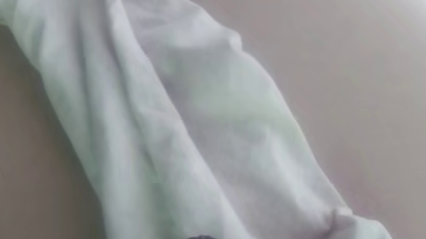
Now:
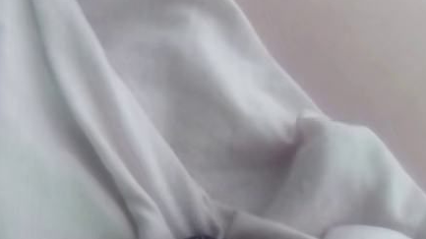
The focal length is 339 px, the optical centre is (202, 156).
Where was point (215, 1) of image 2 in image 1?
[284, 123]
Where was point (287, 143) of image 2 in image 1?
[325, 228]
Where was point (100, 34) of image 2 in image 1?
[199, 138]
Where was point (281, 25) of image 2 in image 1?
[324, 136]
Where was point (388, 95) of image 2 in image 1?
[391, 193]
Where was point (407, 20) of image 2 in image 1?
[413, 129]
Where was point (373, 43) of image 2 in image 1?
[386, 151]
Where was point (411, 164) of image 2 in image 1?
out of view
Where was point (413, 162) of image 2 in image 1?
out of view
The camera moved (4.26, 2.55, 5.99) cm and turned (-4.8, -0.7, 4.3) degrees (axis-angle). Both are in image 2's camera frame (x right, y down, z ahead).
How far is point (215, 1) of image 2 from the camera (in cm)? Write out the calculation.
Match in image 1: (284, 123)
Lens distortion: too large to triangulate
Depth ≈ 13.1 cm
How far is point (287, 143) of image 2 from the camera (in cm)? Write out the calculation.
Match in image 1: (325, 228)
Lens distortion: too large to triangulate
Depth ≈ 11.4 cm
